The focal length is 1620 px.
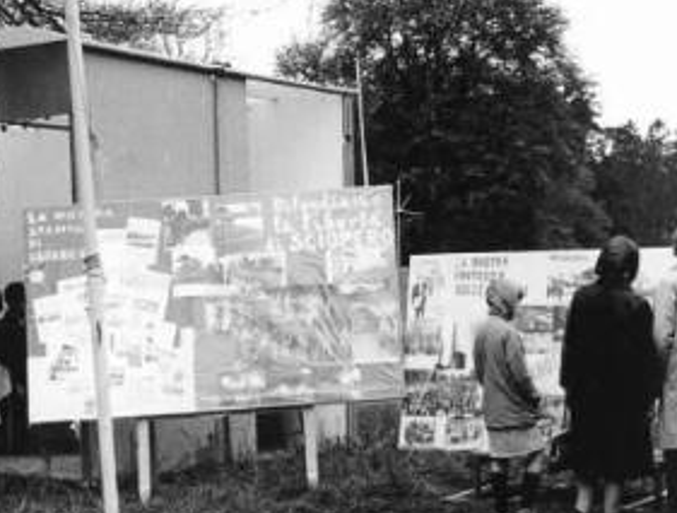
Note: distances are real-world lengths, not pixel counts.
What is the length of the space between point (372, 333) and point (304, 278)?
0.65m

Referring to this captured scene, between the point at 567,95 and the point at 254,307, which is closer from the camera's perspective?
the point at 254,307

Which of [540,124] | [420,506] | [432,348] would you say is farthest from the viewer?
[540,124]

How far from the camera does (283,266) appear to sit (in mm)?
11992

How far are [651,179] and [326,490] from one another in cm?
6693

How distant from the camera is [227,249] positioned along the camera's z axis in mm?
11923

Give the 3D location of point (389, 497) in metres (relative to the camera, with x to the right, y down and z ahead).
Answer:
(0.36, 1.72, 11.69)

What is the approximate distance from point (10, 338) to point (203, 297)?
2.80m

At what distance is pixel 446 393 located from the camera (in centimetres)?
1304

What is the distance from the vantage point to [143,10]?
24032 millimetres

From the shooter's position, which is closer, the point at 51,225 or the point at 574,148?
the point at 51,225

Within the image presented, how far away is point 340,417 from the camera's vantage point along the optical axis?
14.8m

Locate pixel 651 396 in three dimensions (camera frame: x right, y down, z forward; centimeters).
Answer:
(192, 85, 1001)

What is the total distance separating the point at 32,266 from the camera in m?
11.8

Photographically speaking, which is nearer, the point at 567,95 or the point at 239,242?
the point at 239,242

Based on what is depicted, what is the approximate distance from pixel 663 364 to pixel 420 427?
3271 millimetres

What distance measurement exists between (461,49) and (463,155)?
365cm

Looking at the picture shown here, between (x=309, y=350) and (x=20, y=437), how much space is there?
3460 mm

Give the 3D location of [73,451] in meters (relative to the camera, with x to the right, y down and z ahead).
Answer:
(-2.17, 1.59, 13.30)

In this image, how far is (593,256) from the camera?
40.7 feet

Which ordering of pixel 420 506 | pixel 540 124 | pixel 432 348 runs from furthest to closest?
pixel 540 124
pixel 432 348
pixel 420 506

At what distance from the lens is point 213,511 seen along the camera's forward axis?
1102 centimetres

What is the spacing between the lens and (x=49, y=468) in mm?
12911
